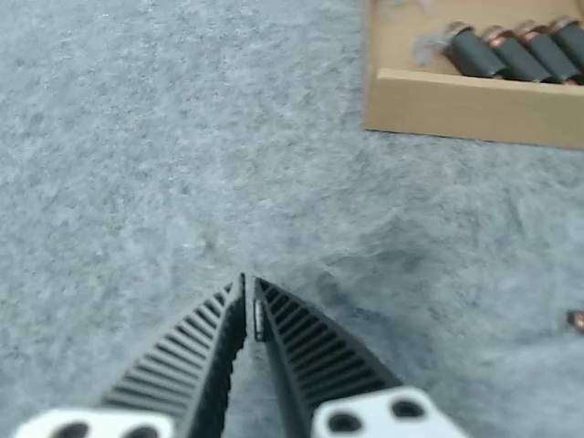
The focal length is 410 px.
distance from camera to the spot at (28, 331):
6.8 in
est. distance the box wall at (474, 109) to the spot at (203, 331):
6.5 in
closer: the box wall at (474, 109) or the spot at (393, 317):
the spot at (393, 317)
